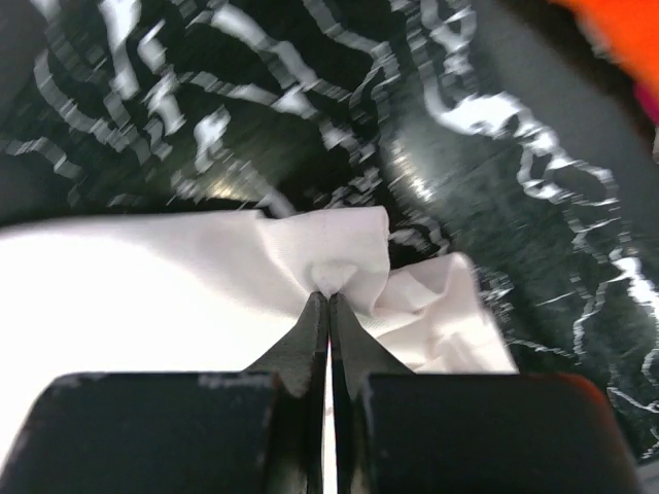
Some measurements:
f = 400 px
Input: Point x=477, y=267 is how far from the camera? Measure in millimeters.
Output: 180
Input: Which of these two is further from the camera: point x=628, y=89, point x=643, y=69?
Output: point x=628, y=89
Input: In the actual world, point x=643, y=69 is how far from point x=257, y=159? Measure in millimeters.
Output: 130
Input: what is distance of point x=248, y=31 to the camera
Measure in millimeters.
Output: 139
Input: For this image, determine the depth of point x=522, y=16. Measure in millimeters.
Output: 135
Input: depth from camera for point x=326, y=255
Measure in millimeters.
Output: 159
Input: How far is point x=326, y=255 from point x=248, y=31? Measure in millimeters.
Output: 85
